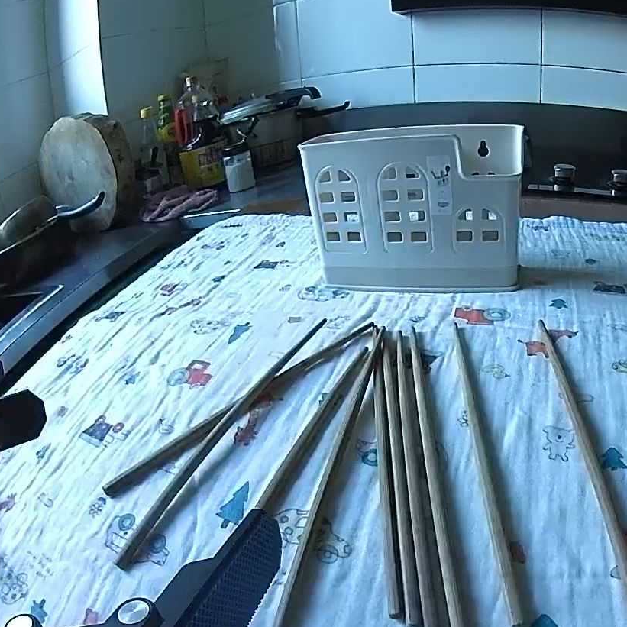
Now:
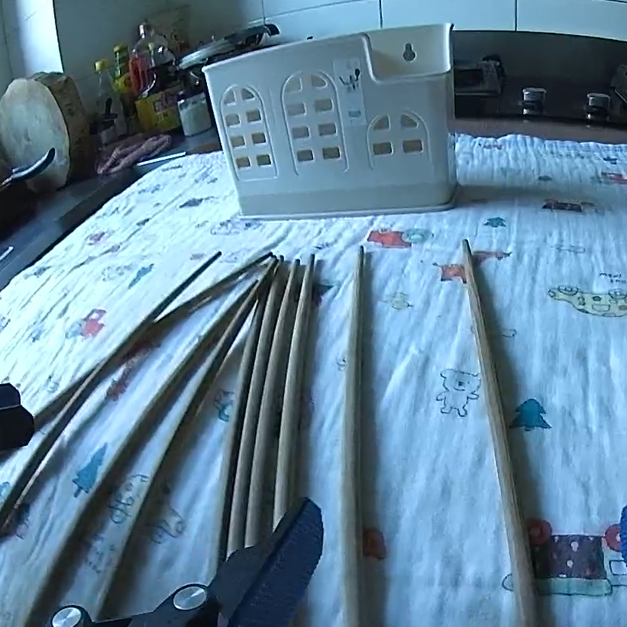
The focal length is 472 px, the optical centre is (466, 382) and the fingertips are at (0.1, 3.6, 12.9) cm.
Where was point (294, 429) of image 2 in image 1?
[437, 472]
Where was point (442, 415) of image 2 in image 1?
[550, 460]
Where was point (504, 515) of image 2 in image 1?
[606, 528]
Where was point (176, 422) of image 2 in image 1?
[325, 466]
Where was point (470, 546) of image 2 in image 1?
[585, 550]
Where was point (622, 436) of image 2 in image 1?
out of view
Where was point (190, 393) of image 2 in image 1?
[333, 442]
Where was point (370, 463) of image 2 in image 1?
[503, 496]
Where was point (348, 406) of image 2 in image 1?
[479, 454]
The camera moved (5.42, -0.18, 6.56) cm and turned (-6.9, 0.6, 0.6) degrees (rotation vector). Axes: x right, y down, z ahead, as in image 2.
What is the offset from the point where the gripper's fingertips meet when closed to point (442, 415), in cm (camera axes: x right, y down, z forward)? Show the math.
In image 1: (550, 460)
Lens distortion: small
Without the rotation = (550, 460) rotated by (6.9, -0.6, -0.6) degrees = (544, 402)
Disparity in x = 544 - 442 = 102 px
Pixels from centre = 544 - 466 = 78 px
Depth = (focal length · move right - pixels from centre · move ahead) / disparity = (472 · 5.42 - 78 · 6.56) / 102 = (2558.24 - 511.68) / 102 = 2046.56 / 102 = 20.1 cm
Right of the camera = (x - centre x) · depth / focal length = (442 - 466) · 20.1 / 472 = -1.0 cm
Down from the camera = (y - centre y) · depth / focal length = (415 - 382) · 20.1 / 472 = 1.4 cm
Offset = (right, down, depth) - fingertips = (-1.0, 1.4, 20.1) - (0.1, 3.6, 12.9) = (-1.1, -2.2, 7.2) cm
Is that point where the fingertips would close? no
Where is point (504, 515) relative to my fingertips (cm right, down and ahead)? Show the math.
In image 1: (606, 528)
Lens distortion: too large to triangulate
Depth by eye ≈ 15.9 cm
Right of the camera = (x - centre x) · depth / focal length = (504 - 466) · 15.9 / 472 = 1.3 cm
Down from the camera = (y - centre y) · depth / focal length = (515 - 382) · 15.9 / 472 = 4.5 cm
Offset = (right, down, depth) - fingertips = (1.3, 4.5, 15.9) - (0.1, 3.6, 12.9) = (1.2, 0.9, 3.0) cm
Is that point where the fingertips would close? no
